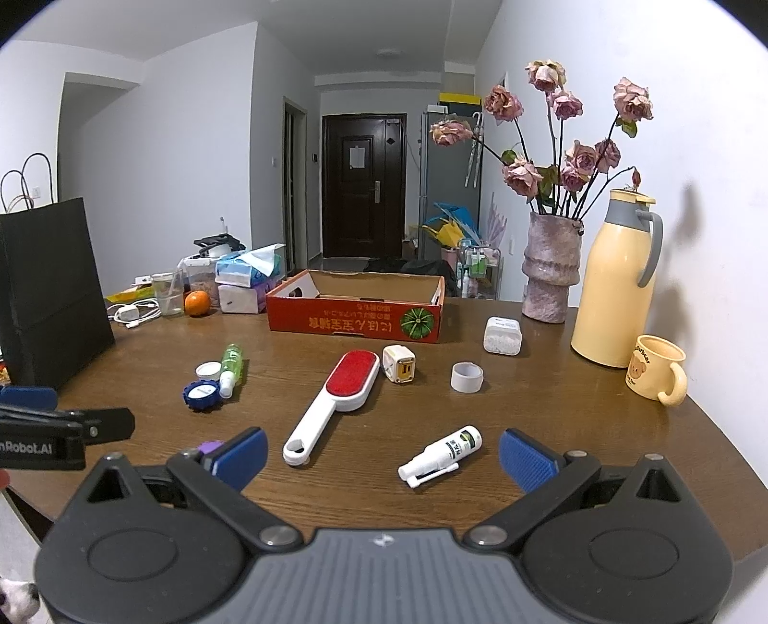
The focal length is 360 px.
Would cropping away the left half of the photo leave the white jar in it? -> Yes
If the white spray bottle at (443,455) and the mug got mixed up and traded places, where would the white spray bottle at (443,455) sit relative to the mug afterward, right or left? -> Right
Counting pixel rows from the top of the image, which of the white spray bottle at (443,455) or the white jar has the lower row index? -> The white jar
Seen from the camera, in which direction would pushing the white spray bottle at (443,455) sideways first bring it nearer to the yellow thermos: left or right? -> Right
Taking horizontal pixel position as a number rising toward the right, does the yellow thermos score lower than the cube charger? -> No
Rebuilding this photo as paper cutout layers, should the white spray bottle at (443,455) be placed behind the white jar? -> No
